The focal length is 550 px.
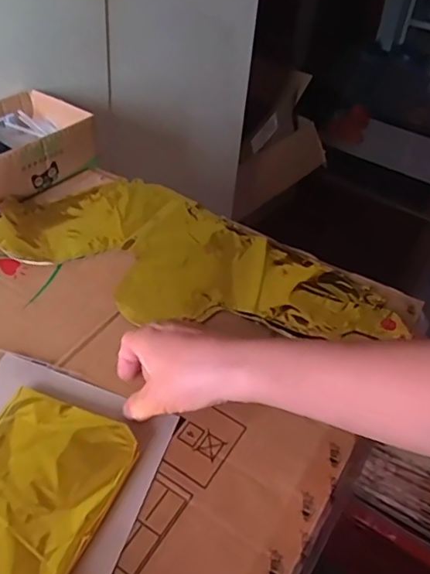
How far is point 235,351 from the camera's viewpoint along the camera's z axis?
386 millimetres

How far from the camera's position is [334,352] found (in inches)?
14.50

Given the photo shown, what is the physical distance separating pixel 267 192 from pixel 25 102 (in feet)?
4.349

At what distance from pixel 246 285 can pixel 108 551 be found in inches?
11.38

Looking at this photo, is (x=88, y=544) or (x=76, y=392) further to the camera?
(x=76, y=392)

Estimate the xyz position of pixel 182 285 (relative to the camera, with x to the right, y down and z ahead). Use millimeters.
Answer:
(-34, -2, 569)

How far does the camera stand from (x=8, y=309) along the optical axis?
0.535 metres

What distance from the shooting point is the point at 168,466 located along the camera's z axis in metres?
0.433

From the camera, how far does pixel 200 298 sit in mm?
561

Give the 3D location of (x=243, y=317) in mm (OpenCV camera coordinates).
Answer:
(28, 30, 559)

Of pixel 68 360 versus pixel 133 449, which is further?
pixel 68 360

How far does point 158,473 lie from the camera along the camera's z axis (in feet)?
1.407

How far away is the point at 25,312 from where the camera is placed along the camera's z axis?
1.755 feet

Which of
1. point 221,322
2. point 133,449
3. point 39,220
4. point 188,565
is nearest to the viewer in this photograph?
point 188,565

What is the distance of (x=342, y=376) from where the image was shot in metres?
0.365

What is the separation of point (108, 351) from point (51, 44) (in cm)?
56.4

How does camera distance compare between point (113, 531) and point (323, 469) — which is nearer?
point (113, 531)

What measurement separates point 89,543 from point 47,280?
283mm

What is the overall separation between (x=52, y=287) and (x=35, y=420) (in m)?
0.171

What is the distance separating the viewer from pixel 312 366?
1.207ft

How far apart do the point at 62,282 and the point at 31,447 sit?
20.2cm

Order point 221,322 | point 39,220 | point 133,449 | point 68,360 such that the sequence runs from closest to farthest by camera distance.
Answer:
point 133,449 < point 68,360 < point 221,322 < point 39,220

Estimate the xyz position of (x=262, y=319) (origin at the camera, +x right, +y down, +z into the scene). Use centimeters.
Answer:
(4.7, 3.2, 55.6)
